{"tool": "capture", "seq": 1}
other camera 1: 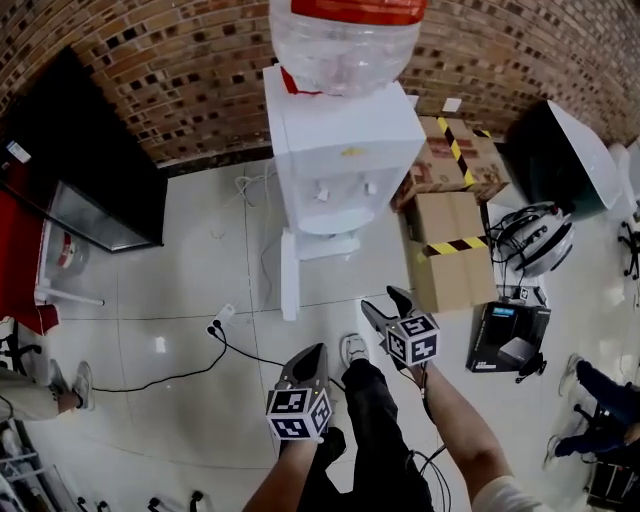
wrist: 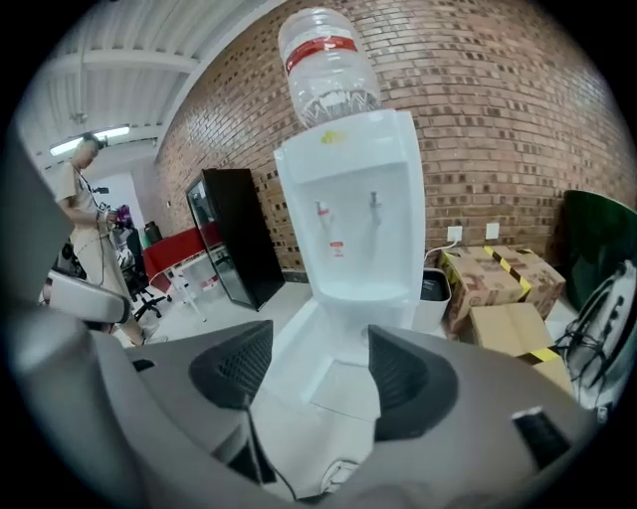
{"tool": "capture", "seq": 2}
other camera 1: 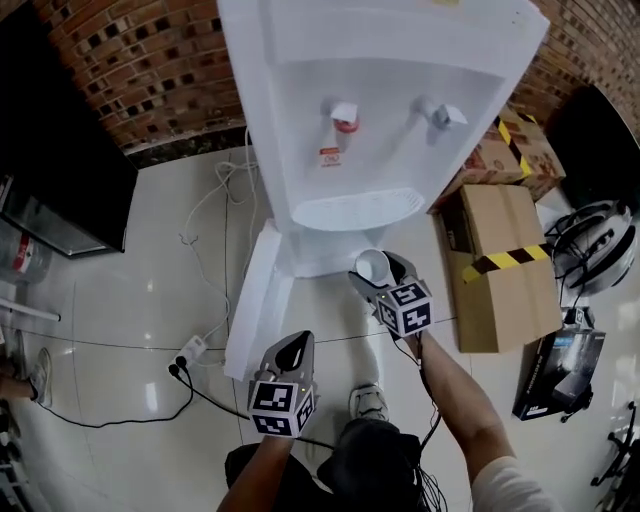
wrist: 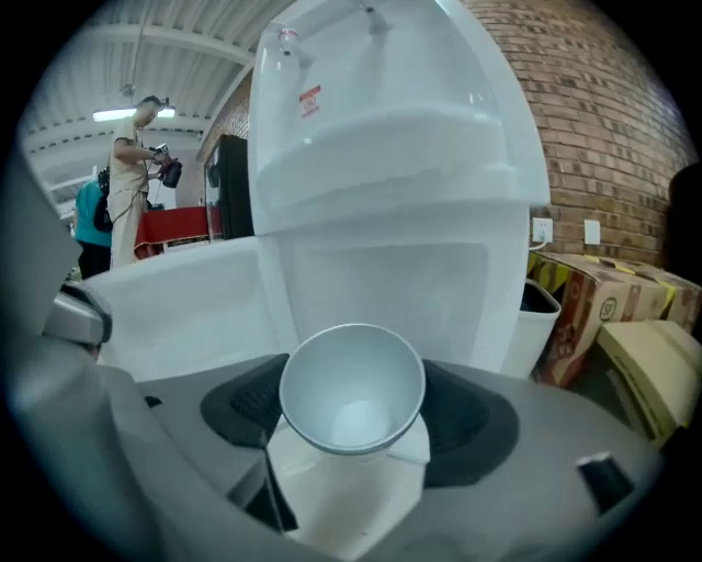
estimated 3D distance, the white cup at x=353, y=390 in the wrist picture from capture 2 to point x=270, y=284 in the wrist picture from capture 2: 18.0 cm
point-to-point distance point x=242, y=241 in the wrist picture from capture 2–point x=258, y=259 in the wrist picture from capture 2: 3.2 cm
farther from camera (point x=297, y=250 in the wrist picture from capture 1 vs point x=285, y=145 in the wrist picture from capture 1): point x=297, y=250 in the wrist picture from capture 1
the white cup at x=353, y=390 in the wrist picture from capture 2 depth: 9.8 cm
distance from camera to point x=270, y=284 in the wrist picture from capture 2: 21.9 cm
